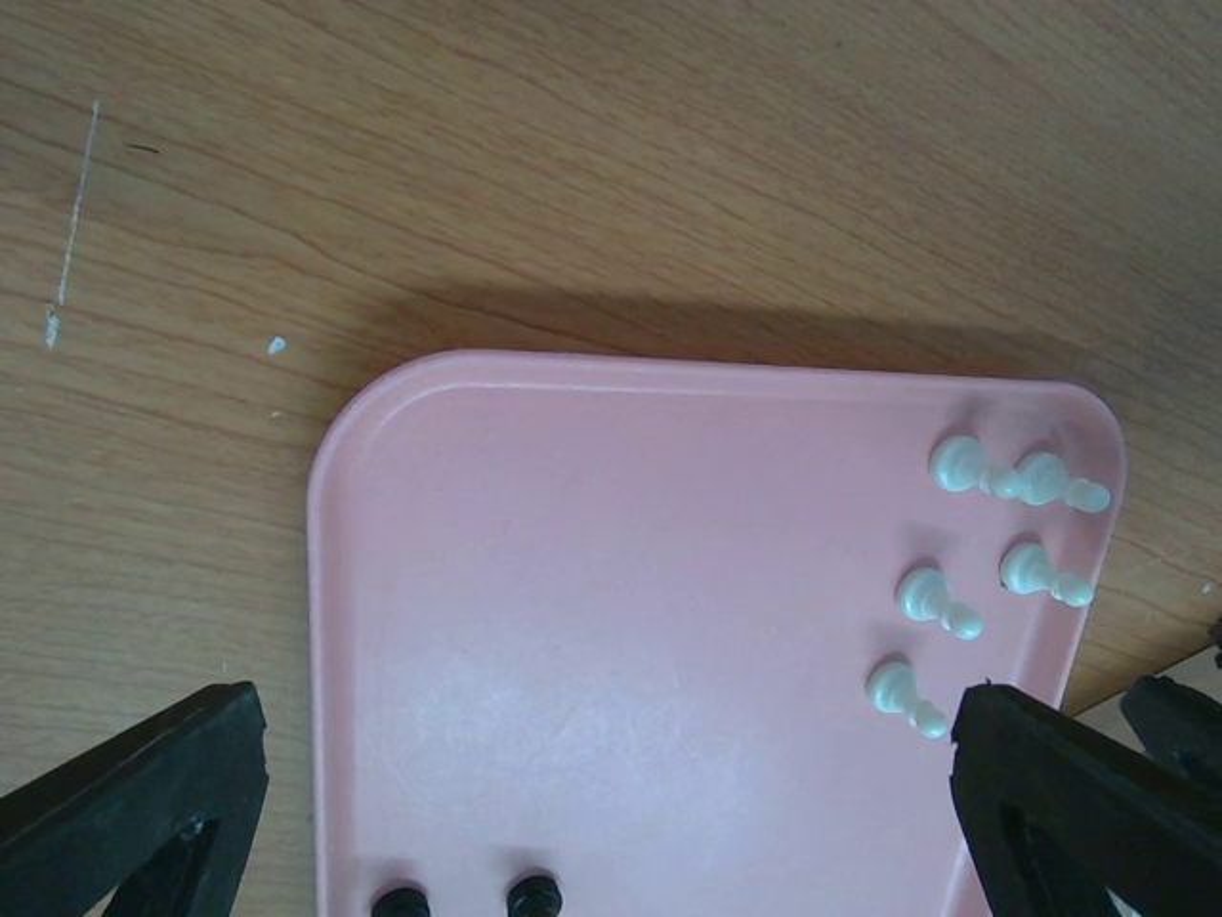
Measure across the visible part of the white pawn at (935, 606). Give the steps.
Actual span ≈ 2.3 cm
Edge pixels: (906, 575), (964, 638)
Span in pixels = √((964 − 906)² + (638 − 575)²) = 86 px
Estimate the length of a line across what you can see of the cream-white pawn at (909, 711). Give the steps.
Actual span ≈ 2.3 cm
Edge pixels: (879, 669), (929, 738)
Span in pixels = √((929 − 879)² + (738 − 669)²) = 85 px
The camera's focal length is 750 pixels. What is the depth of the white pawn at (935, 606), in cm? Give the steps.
Distance from the camera = focal length × actual span ÷ span in pixels = 750 × 2.3 ÷ 86 = 20.1 cm
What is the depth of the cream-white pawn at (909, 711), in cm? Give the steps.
Distance from the camera = focal length × actual span ÷ span in pixels = 750 × 2.3 ÷ 85 = 20.3 cm
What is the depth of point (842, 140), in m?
0.175
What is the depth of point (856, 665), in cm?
22.2
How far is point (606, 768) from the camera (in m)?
0.208
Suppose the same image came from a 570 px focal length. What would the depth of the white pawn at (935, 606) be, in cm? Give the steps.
Distance from the camera = focal length × actual span ÷ span in pixels = 570 × 2.3 ÷ 86 = 15.2 cm
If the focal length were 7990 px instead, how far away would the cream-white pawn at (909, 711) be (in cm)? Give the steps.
Distance from the camera = focal length × actual span ÷ span in pixels = 7990 × 2.3 ÷ 85 = 216.2 cm
